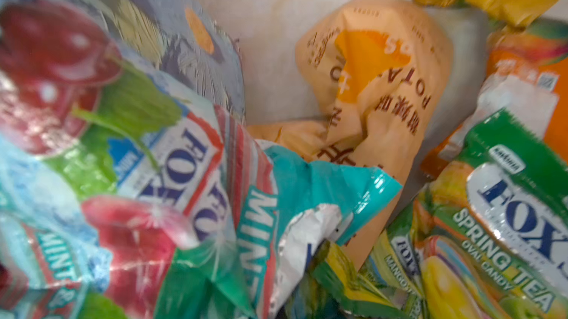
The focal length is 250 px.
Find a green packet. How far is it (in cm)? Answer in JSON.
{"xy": [510, 255], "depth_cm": 16.9}
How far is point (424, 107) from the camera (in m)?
0.209
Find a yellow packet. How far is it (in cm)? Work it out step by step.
Pixel: (374, 57)
Endpoints: (295, 54), (432, 112)
Size in the image = √((432 - 295)² + (112 - 54)²) = 149 px
Real size ≈ 13.2 cm
Distance = focal length × real size / size in the image = 250 × 13.2 / 149 = 22.1 cm
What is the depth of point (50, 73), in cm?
5.4
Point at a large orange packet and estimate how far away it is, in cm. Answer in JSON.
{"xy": [562, 78], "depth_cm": 18.8}
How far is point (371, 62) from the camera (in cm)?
21.1
